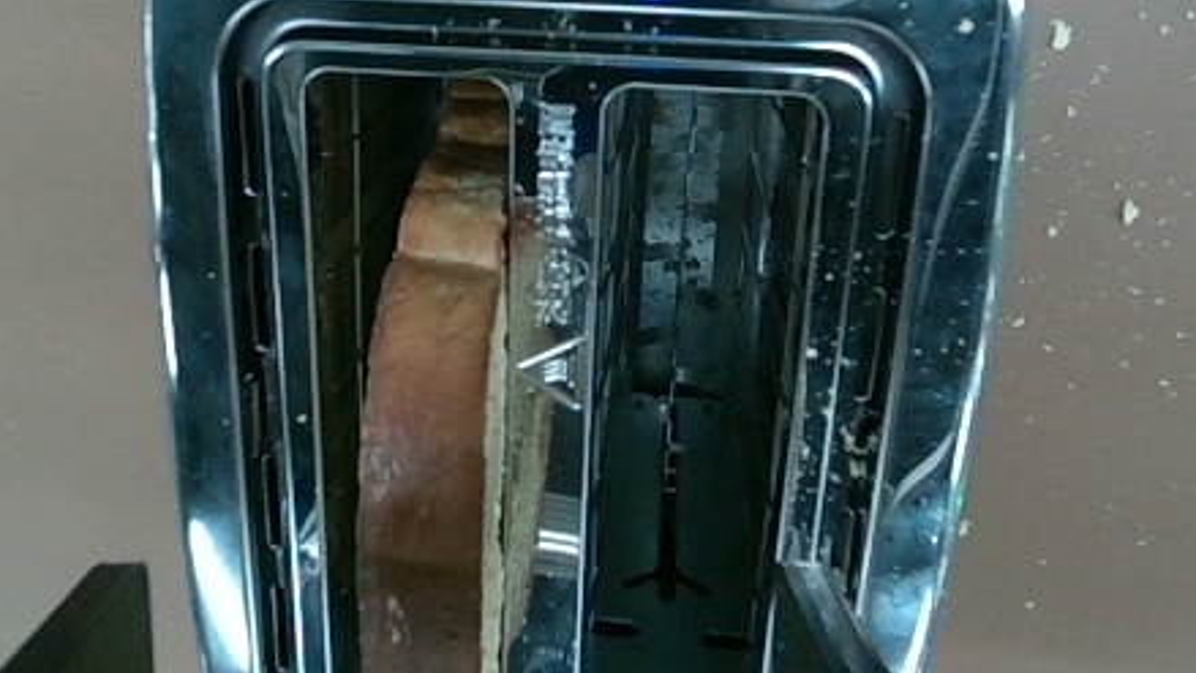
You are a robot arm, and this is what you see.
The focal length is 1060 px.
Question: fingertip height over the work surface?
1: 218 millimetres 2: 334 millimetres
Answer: 1

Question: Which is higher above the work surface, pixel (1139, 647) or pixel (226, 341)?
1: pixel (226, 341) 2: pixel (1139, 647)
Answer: 1

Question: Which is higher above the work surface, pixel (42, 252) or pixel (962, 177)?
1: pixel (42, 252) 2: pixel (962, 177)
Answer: 2

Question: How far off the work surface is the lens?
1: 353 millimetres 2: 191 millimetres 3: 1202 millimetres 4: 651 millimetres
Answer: 1

